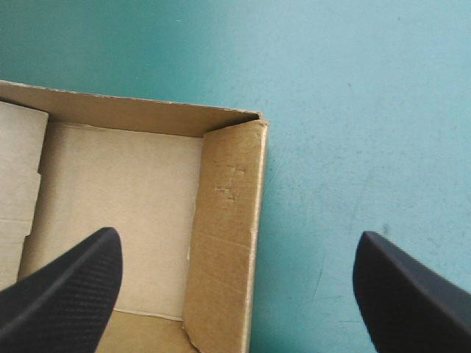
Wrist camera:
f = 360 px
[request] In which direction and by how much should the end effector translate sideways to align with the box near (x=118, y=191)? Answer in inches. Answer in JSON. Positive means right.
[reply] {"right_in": -4.7}
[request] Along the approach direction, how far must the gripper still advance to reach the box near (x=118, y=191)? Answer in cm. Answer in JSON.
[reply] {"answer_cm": 23.2}
